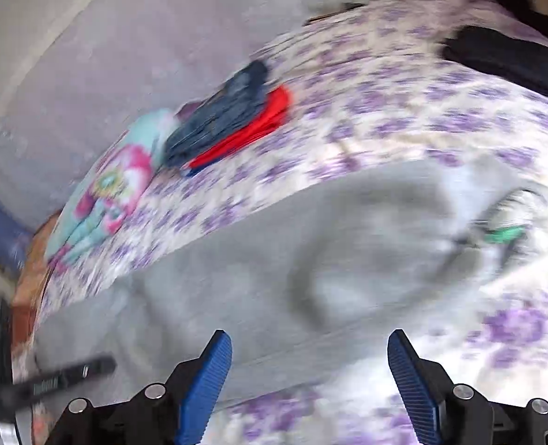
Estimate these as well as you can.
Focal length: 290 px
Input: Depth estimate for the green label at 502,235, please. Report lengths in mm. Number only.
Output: 127
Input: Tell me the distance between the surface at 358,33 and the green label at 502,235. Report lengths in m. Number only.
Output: 0.64
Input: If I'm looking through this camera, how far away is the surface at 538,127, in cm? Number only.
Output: 20
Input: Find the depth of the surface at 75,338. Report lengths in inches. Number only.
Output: 12
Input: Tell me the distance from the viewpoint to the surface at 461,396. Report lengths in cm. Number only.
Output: 6
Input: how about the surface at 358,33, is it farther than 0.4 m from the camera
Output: yes
